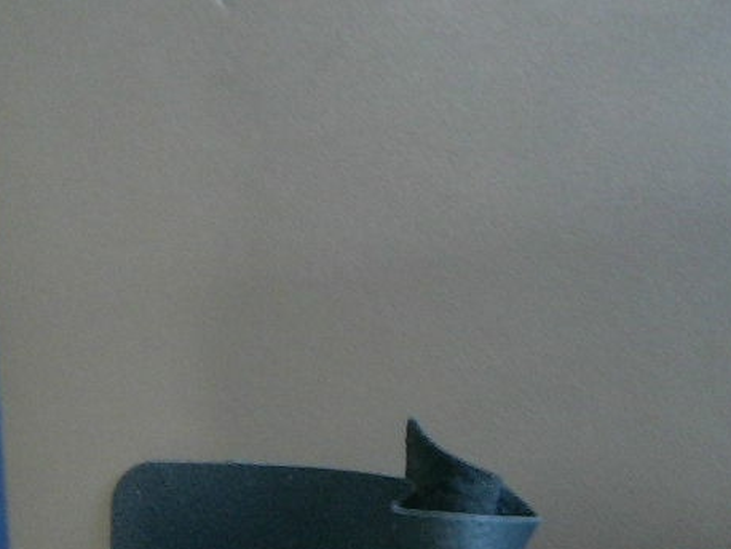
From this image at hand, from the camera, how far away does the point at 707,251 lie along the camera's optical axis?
0.574ft

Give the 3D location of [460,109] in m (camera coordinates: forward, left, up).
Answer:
(0.188, -0.024, 0.042)

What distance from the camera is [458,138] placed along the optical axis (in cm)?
18.7

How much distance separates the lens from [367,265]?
187mm

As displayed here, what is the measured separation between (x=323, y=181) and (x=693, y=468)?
11.3cm

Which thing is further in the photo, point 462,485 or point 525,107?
point 525,107

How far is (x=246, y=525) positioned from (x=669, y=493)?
0.101 m

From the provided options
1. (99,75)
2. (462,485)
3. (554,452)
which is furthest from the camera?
(99,75)

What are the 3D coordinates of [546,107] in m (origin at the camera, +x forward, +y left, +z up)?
(0.184, -0.045, 0.042)

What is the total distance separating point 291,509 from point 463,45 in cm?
12.5

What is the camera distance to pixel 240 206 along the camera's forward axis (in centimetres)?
19.4

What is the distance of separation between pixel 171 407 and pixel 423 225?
80 mm

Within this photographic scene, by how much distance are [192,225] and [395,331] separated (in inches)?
2.39

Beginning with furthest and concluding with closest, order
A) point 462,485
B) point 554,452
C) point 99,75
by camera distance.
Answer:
1. point 99,75
2. point 554,452
3. point 462,485

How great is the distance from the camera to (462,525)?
4.82 inches

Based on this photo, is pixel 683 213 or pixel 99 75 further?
pixel 99 75

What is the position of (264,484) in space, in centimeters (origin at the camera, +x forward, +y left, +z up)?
(18.4, 2.5, -5.2)

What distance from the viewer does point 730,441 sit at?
170 mm

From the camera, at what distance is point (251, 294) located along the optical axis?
0.191 m

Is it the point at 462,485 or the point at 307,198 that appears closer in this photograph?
the point at 462,485

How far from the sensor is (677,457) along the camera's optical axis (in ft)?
0.562

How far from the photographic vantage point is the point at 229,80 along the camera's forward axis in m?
0.198
